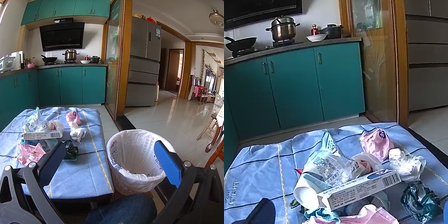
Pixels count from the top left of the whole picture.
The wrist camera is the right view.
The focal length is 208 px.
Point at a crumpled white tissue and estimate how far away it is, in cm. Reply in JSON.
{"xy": [407, 165], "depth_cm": 40.3}
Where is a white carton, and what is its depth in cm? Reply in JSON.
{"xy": [359, 189], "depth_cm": 30.2}
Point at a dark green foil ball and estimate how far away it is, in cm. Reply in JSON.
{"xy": [421, 201], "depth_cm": 31.4}
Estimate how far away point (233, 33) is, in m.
1.674
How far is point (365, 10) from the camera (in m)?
1.535
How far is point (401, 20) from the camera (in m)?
1.300
